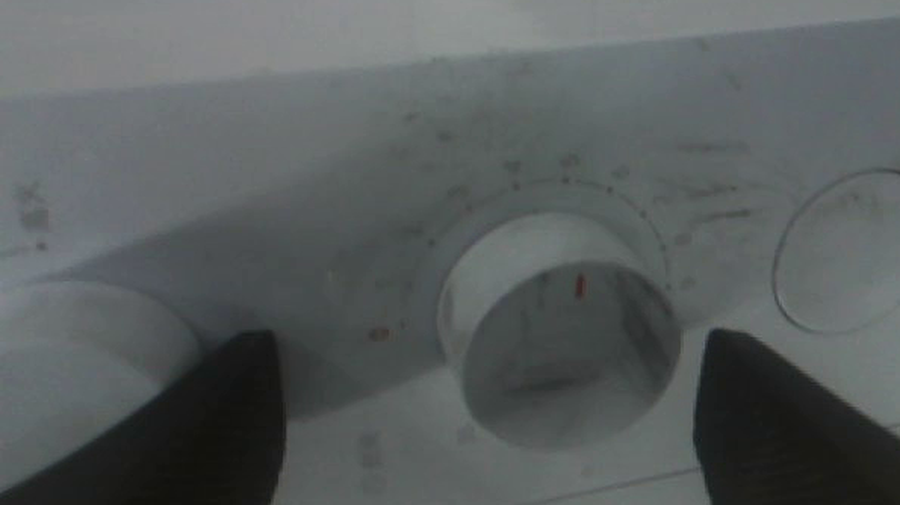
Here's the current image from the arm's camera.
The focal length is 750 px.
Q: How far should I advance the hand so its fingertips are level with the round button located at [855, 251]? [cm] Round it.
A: 3
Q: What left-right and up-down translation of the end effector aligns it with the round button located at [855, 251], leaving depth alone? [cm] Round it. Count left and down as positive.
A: -7, -1
